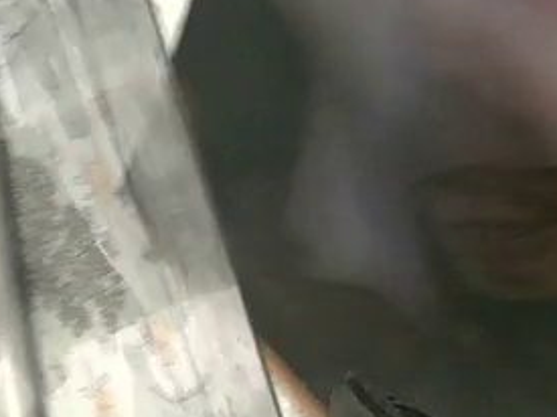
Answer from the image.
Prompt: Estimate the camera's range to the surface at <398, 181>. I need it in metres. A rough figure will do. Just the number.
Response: 0.21

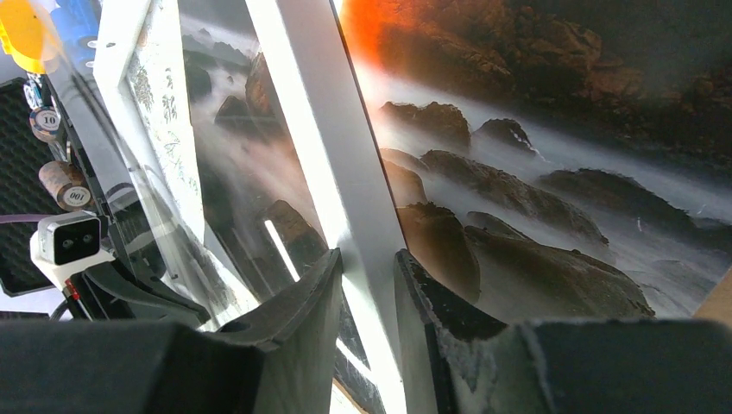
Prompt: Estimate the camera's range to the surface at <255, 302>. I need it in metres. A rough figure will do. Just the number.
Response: 0.31

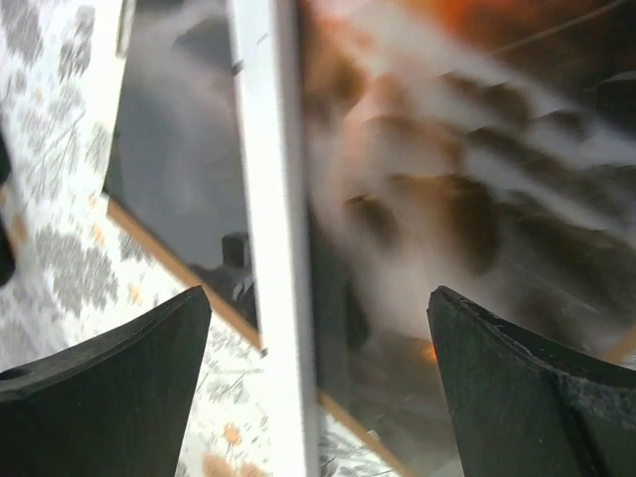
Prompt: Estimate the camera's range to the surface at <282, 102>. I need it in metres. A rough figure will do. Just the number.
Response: 0.19

